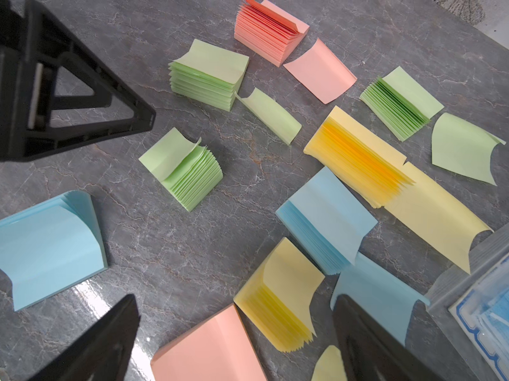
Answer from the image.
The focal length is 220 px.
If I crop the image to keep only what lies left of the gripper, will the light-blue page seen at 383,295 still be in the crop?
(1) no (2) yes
(1) no
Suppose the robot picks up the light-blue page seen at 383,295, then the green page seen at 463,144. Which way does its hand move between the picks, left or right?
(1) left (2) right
(2) right
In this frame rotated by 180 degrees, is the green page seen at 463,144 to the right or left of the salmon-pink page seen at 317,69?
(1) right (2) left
(2) left
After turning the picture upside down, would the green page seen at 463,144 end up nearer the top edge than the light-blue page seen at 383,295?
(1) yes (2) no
(2) no
